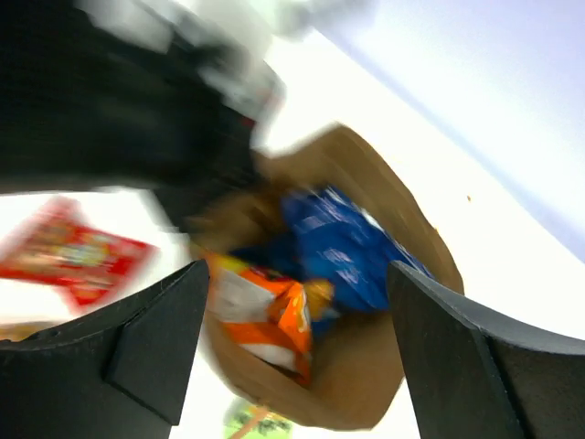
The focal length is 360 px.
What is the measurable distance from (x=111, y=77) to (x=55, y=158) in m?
0.034

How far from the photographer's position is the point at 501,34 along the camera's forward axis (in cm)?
45.3

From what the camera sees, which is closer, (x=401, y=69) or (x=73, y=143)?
(x=73, y=143)

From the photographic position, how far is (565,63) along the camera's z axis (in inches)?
17.12

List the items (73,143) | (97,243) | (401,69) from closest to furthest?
(73,143) < (97,243) < (401,69)

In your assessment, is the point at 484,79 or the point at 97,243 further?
the point at 484,79

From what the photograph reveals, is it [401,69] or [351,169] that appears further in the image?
[401,69]

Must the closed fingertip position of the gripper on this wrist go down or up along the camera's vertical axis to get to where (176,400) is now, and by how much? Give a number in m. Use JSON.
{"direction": "down", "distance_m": 0.036}

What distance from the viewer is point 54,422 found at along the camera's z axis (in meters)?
0.060

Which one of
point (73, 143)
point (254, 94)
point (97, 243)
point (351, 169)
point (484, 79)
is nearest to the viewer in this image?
point (73, 143)

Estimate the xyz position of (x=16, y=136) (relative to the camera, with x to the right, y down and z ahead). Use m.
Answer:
(-0.081, -0.025, 0.102)

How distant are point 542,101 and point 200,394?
0.599 meters

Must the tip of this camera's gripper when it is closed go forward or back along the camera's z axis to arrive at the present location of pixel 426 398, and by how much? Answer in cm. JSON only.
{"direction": "back", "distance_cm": 4.7}

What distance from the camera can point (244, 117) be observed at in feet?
0.555

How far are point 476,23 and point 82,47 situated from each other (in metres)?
0.514

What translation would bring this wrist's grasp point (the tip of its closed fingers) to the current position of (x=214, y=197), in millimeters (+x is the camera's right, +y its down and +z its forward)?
(-44, -33, 44)

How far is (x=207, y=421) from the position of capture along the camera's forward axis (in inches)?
17.67

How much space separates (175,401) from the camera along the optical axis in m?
0.109

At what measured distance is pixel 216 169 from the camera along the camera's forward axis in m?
0.173

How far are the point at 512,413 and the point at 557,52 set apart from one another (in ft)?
1.705

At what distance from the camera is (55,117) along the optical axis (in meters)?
0.104

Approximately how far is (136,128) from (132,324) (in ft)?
0.256

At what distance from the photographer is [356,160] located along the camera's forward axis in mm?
313

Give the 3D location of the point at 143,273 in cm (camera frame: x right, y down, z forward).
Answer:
(-20.5, 6.3, 47.1)

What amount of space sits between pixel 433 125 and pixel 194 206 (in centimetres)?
55.1

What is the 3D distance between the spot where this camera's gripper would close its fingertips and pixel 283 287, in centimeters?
22.7

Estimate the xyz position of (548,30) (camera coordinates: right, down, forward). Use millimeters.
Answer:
(295, -230, 420)
